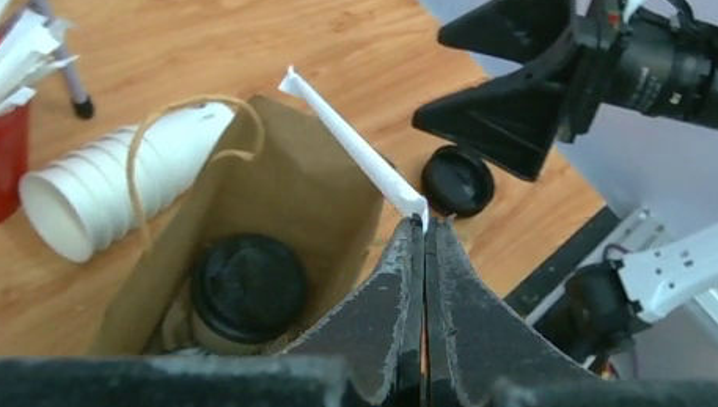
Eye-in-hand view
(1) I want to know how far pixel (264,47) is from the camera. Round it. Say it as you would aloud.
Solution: eighty-seven centimetres
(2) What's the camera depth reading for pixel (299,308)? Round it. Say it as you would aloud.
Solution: fifty-six centimetres
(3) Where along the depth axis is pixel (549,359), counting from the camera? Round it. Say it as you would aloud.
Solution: eight centimetres
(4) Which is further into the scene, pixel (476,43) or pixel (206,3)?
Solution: pixel (206,3)
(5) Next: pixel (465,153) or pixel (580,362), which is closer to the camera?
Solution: pixel (580,362)
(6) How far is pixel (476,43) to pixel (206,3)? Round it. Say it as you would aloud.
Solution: fifty-two centimetres
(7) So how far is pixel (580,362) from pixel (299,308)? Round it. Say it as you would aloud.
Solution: thirty-four centimetres
